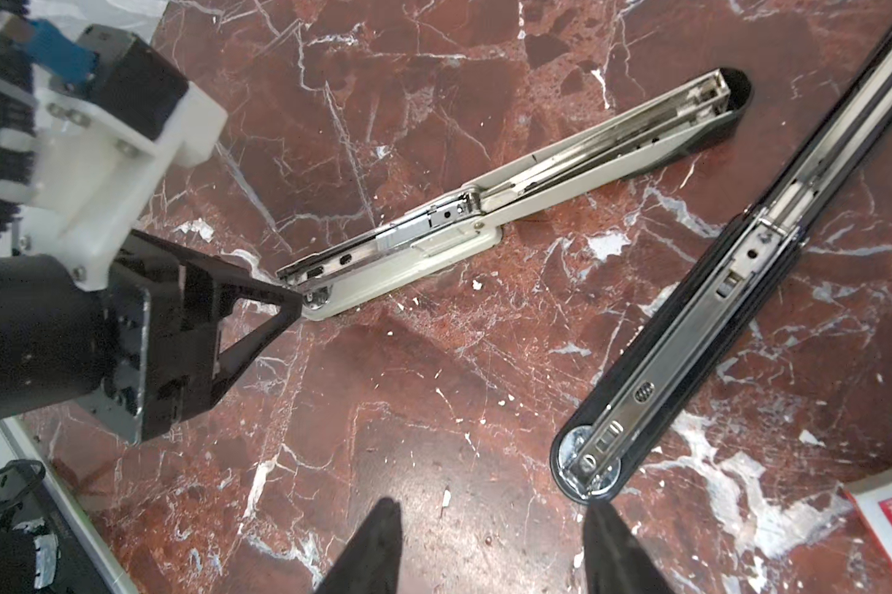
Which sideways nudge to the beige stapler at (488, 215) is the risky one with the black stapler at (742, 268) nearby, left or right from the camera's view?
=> right
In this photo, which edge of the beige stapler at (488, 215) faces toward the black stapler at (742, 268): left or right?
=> right
